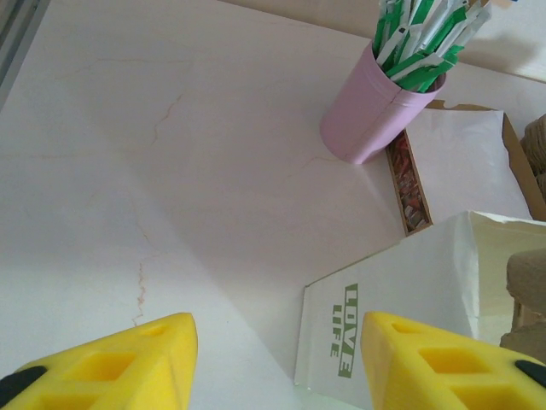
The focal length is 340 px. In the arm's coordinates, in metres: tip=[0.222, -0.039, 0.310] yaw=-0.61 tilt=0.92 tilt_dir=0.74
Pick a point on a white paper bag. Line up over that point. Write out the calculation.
White paper bag: at (442, 278)
Where the gripper would land: (204, 354)
Gap right in the image ≈ 0.101 m
Gap up in the image ≈ 0.030 m
Image right, in the arm's axes = (cos(yaw), sin(yaw)) = (cos(-0.61), sin(-0.61)) = (0.820, -0.573)
Image up, in the arm's axes = (-sin(yaw), cos(yaw)) = (0.573, 0.820)
Move = gap right × image right + gap up × image up = 0.101 × (0.820, -0.573) + 0.030 × (0.573, 0.820) = (0.100, -0.033) m
Goal = tip + move = (0.222, -0.039) + (0.100, -0.033) = (0.322, -0.072) m
Length of the move = √(0.100² + (-0.033)²) = 0.105 m
Lined up already (within 0.02 m)? 0.105 ≥ 0.02, so no
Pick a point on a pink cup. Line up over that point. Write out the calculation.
Pink cup: at (370, 111)
Where the gripper would land: (204, 354)
Gap right in the image ≈ 0.174 m
Gap up in the image ≈ 0.272 m
Image right, in the arm's axes = (cos(yaw), sin(yaw)) = (cos(-0.61), sin(-0.61)) = (0.820, -0.573)
Image up, in the arm's axes = (-sin(yaw), cos(yaw)) = (0.573, 0.820)
Move = gap right × image right + gap up × image up = 0.174 × (0.820, -0.573) + 0.272 × (0.573, 0.820) = (0.299, 0.123) m
Goal = tip + move = (0.222, -0.039) + (0.299, 0.123) = (0.521, 0.084) m
Length of the move = √(0.299² + 0.123²) = 0.323 m
Lined up already (within 0.02 m)? 0.323 ≥ 0.02, so no
